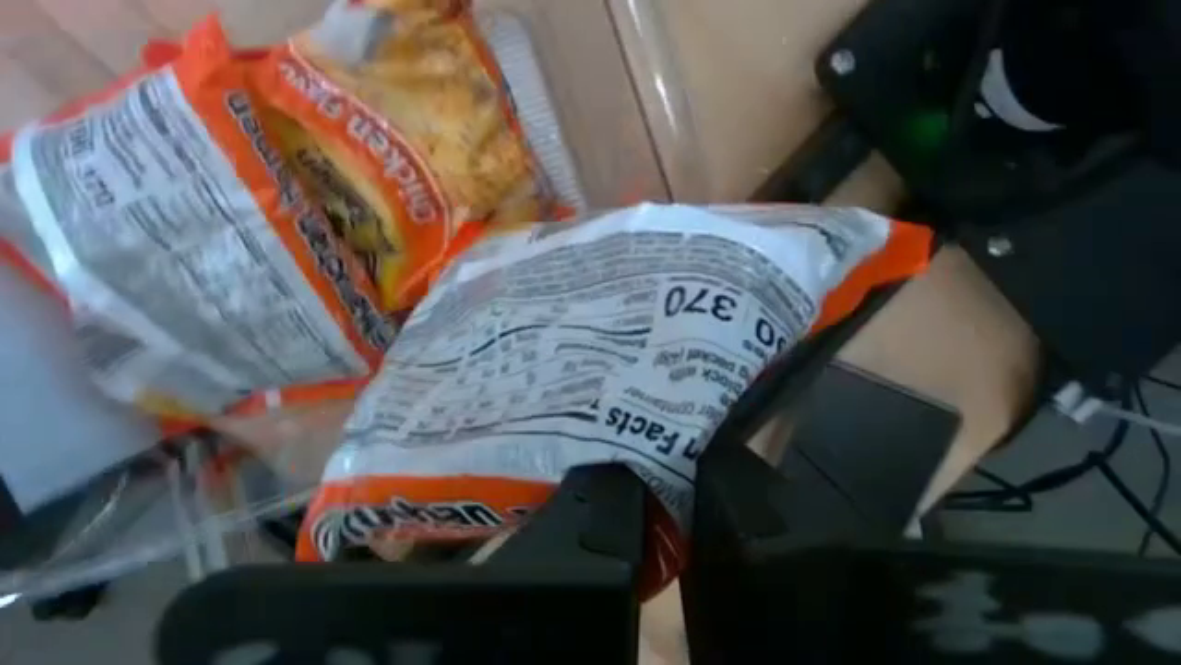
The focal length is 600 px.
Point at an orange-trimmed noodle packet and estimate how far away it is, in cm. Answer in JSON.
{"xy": [382, 89], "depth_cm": 19.1}
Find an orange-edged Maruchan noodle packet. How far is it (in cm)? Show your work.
Location: (211, 279)
Edge pixels: (105, 98), (266, 389)
Span in pixels = √((266 - 105)² + (389 - 98)²) = 333 px
Actual span ≈ 11.1 cm
Distance = focal length · actual span / span in pixels = 600 · 11.1 / 333 = 20.0 cm
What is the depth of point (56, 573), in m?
0.20
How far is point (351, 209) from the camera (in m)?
0.21
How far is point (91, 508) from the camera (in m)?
0.22
